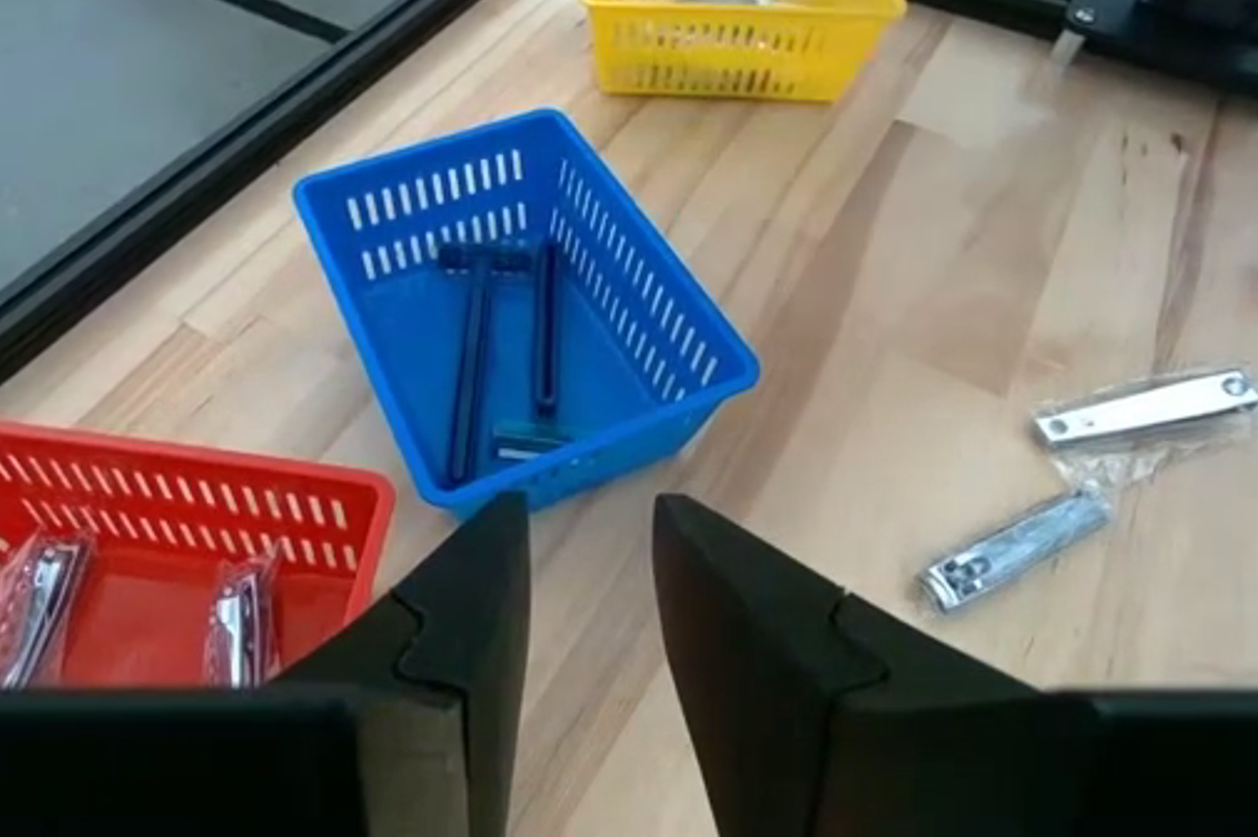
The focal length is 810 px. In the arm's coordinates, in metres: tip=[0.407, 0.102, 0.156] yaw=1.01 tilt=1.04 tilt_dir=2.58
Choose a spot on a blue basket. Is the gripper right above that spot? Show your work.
Blue basket: pixel (506, 185)
Spot straight below the gripper: (552, 812)
Error right in the picture ≈ -0.017 m
Error up in the picture ≈ 0.230 m
Picture right, in the arm's axes = (cos(yaw), sin(yaw)) = (cos(1.01), sin(1.01)) = (0.532, 0.847)
Picture up, in the arm's axes = (-sin(yaw), cos(yaw)) = (-0.847, 0.532)
Move = error right · picture right + error up · picture up = -0.017 · (0.532, 0.847) + 0.230 · (-0.847, 0.532) = (-0.204, 0.108) m
Goal = tip + move = (0.407, 0.102) + (-0.204, 0.108) = (0.203, 0.210) m
Distance to move = √((-0.204)² + 0.108²) = 0.231 m
Lined up (within 0.02 m)? 0.231 ≥ 0.02, so no
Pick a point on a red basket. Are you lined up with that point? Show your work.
Red basket: pixel (185, 509)
Spot straight below the gripper: (552, 812)
Error right in the picture ≈ -0.116 m
Error up in the picture ≈ 0.078 m
Picture right, in the arm's axes = (cos(yaw), sin(yaw)) = (cos(1.01), sin(1.01)) = (0.532, 0.847)
Picture up, in the arm's axes = (-sin(yaw), cos(yaw)) = (-0.847, 0.532)
Move = error right · picture right + error up · picture up = -0.116 · (0.532, 0.847) + 0.078 · (-0.847, 0.532) = (-0.128, -0.057) m
Goal = tip + move = (0.407, 0.102) + (-0.128, -0.057) = (0.279, 0.045) m
Distance to move = √((-0.128)² + (-0.057)²) = 0.140 m
Lined up (within 0.02 m)? 0.140 ≥ 0.02, so no
